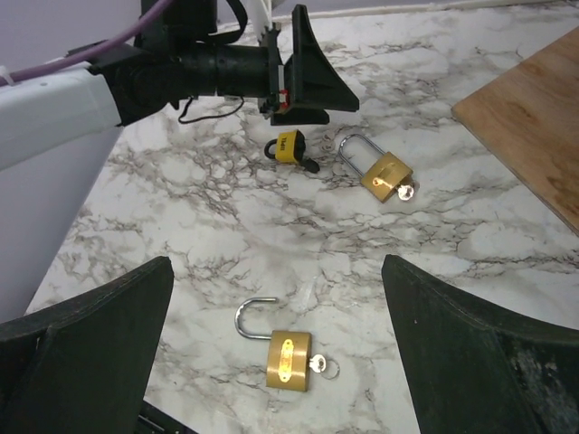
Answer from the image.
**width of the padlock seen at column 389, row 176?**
Maybe 5.7 cm.

